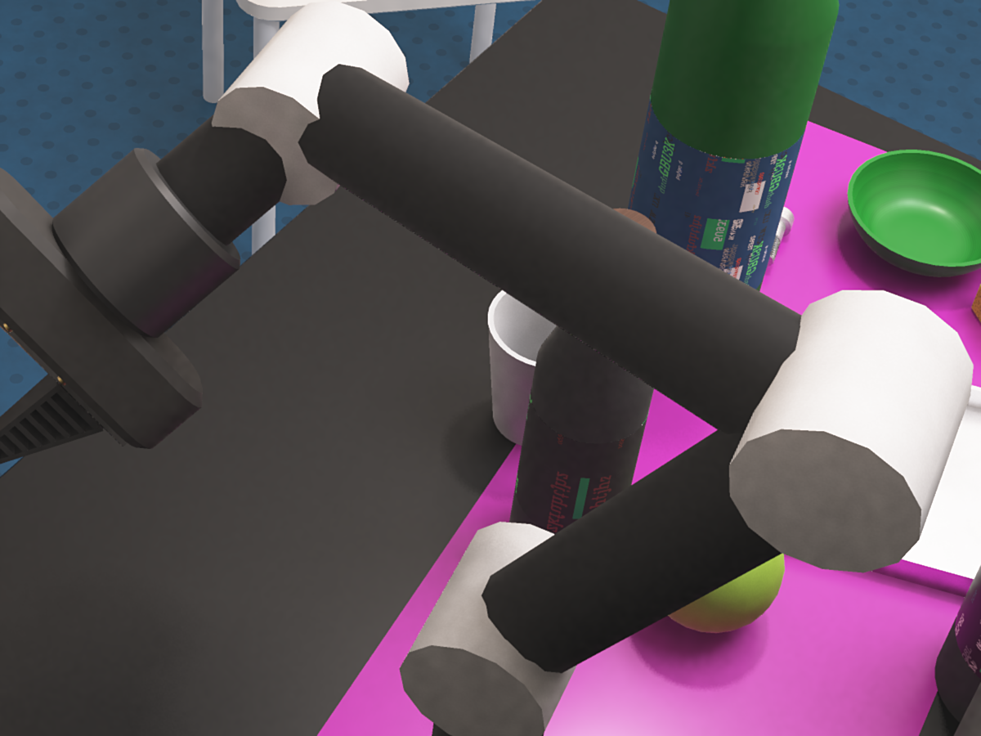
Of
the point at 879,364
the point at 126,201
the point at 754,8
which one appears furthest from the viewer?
the point at 754,8

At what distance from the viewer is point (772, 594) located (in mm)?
999

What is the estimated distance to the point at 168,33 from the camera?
9.107 feet

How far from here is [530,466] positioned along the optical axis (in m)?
0.995

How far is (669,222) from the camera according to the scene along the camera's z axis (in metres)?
1.098

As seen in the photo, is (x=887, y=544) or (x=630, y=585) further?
(x=630, y=585)

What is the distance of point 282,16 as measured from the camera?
2119 millimetres

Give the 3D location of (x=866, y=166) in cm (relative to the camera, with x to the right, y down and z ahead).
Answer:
(24.2, -12.9, 124.9)

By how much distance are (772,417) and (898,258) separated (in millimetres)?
617

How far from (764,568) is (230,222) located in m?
0.332

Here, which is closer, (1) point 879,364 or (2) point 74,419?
(1) point 879,364

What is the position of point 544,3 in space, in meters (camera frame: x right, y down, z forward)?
(0.038, -0.259, 1.385)

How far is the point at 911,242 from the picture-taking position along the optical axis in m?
1.245

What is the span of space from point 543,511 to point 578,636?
274 millimetres

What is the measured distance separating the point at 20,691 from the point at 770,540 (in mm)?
474

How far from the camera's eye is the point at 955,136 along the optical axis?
2.789 m

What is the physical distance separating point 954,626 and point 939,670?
3.1 centimetres

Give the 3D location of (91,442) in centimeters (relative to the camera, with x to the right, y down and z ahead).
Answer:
(-22.0, 4.1, 107.6)

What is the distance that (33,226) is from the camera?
83.3cm

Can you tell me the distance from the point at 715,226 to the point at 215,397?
29.9 centimetres

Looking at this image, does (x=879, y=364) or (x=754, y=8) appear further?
(x=754, y=8)

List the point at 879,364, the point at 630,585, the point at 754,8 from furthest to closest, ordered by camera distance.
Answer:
the point at 754,8
the point at 630,585
the point at 879,364

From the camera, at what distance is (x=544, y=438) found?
3.185 feet
